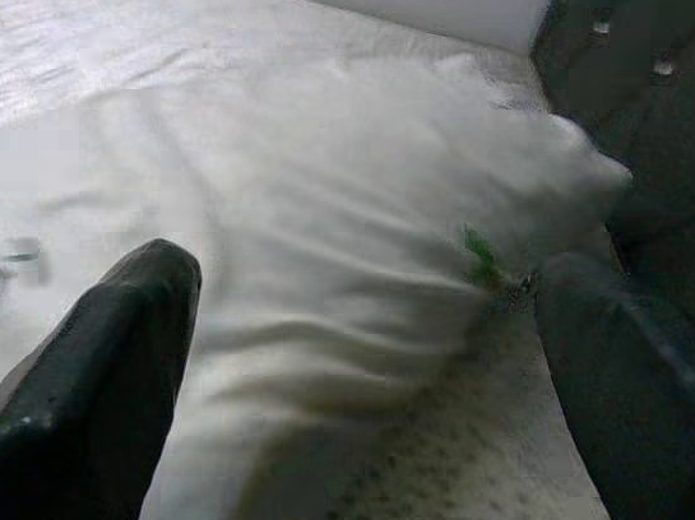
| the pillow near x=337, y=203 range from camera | 29.3 cm |
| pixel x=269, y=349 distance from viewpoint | 22.0 cm |
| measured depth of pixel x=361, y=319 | 25.8 cm |
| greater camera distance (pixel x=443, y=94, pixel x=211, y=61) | Pixel x=211, y=61 |
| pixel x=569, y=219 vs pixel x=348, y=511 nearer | Pixel x=348, y=511 |
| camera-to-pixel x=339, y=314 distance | 25.0 cm |
